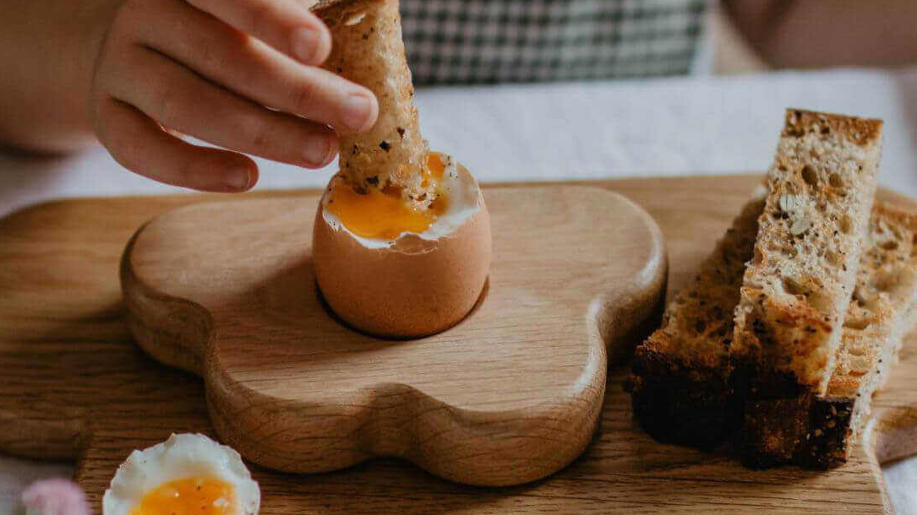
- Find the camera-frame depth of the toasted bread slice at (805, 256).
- Approximately 39.4 cm.
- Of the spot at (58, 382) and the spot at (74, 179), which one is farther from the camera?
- The spot at (74, 179) is the more distant one.
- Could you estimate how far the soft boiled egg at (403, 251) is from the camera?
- Its depth is about 37.9 cm.
